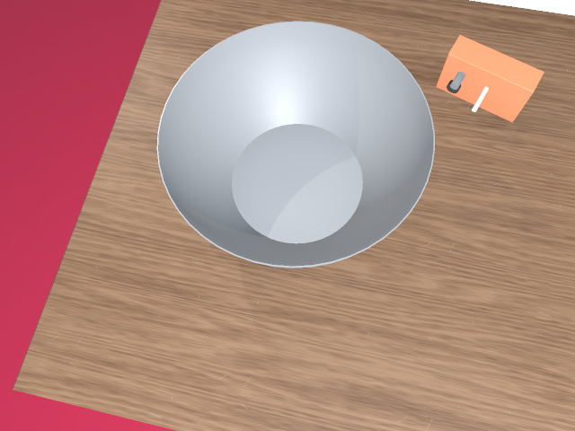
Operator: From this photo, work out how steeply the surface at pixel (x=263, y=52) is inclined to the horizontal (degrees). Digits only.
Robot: 68
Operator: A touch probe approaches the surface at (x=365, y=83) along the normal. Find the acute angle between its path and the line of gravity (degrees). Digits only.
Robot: 64
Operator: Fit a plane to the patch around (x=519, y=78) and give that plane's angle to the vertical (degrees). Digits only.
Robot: 90
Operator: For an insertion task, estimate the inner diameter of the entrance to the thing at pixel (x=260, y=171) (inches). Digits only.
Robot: 10
